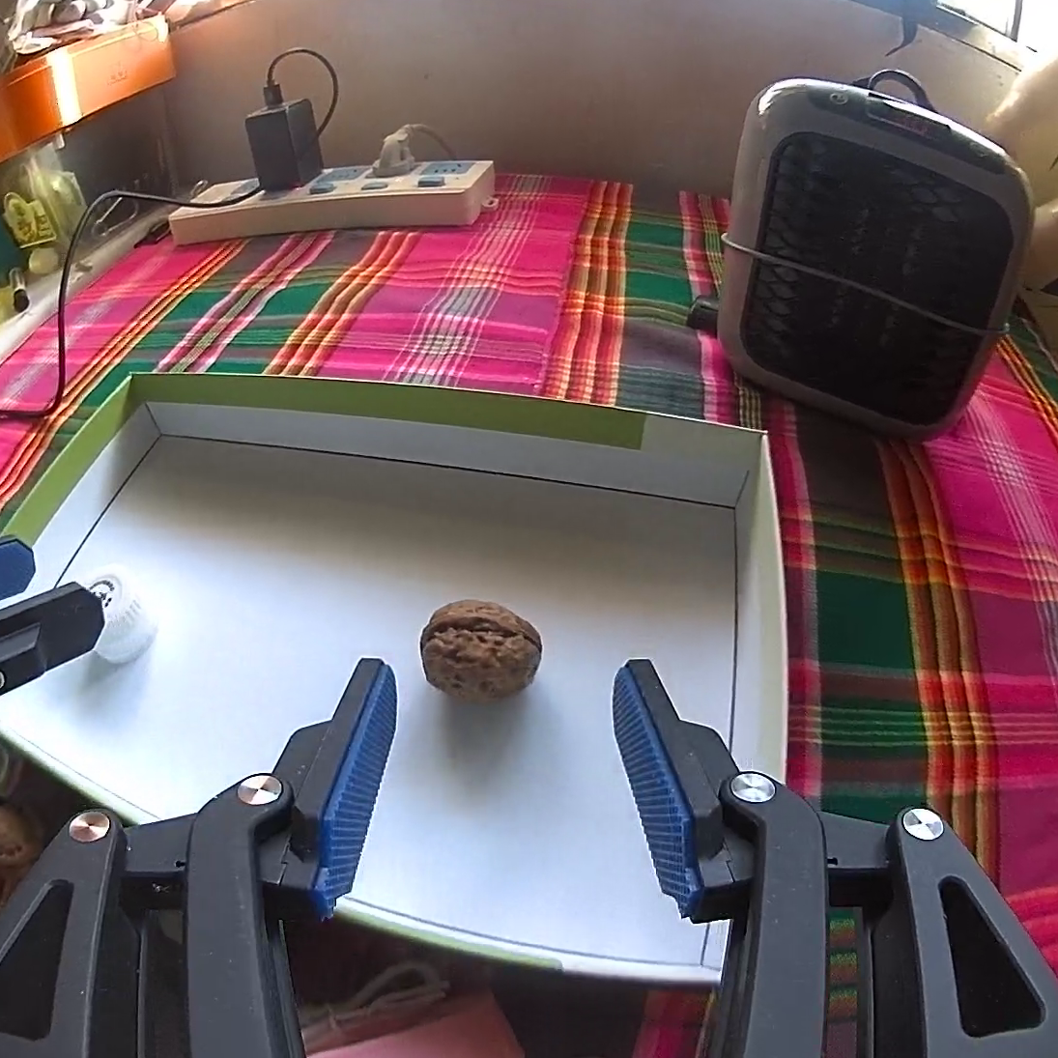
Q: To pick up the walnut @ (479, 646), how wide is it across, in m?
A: approximately 0.029 m
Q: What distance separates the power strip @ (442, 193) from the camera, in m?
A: approximately 0.330 m
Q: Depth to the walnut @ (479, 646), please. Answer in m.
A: approximately 0.137 m
